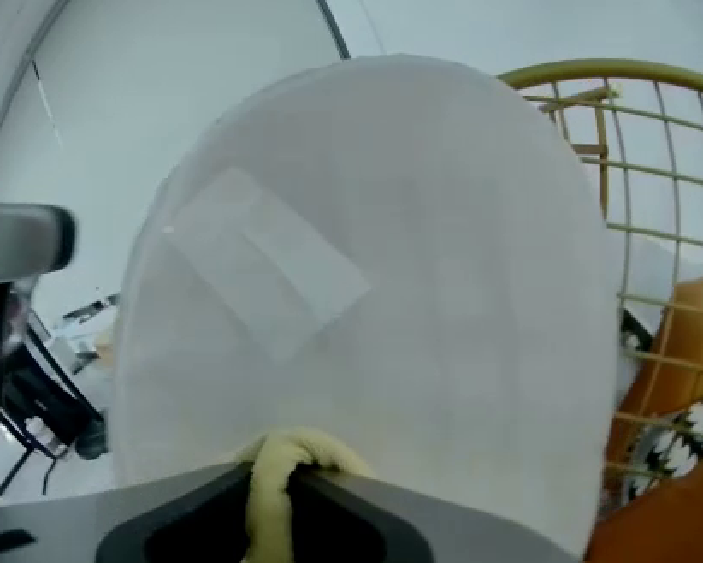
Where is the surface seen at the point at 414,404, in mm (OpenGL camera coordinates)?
(32, -56, -116)

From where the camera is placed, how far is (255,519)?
0.233 ft

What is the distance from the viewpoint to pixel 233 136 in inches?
5.57

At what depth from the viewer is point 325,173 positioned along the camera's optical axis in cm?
13.8

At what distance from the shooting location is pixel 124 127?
1.035 meters

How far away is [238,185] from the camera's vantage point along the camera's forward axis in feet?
0.450

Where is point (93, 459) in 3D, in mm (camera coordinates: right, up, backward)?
(-1178, -804, -622)

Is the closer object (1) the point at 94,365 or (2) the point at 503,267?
(2) the point at 503,267

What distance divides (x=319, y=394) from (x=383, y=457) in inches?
1.77

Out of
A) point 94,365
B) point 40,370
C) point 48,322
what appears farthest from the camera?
point 48,322

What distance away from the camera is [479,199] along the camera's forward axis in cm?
13.5

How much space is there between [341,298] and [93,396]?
7.928ft

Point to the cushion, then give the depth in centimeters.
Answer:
(380, 283), 12.9 centimeters

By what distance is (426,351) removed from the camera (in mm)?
122

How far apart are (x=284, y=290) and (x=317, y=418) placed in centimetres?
6.5

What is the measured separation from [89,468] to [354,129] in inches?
61.61

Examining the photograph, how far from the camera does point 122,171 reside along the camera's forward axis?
45.44 inches

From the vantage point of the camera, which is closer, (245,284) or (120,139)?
(245,284)
